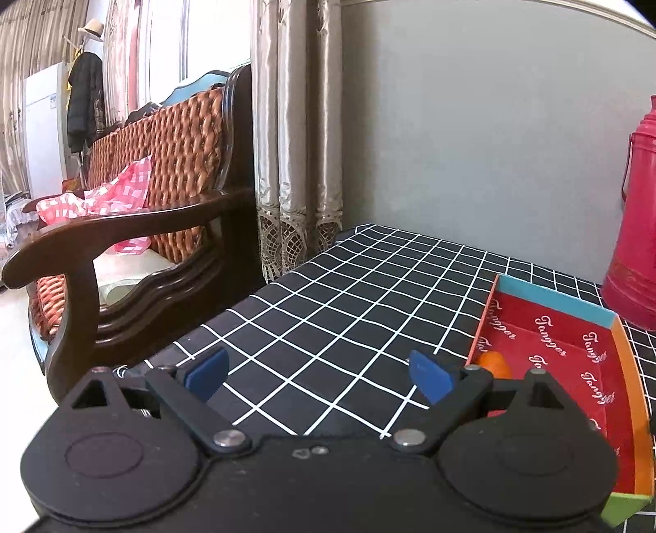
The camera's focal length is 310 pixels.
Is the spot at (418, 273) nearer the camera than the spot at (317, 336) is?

no

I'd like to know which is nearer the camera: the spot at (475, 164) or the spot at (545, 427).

spot at (545, 427)

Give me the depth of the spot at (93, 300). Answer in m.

0.464

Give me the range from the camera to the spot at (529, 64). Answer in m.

0.364

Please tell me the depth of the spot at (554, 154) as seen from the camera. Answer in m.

0.408

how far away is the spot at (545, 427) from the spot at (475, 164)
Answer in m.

0.580

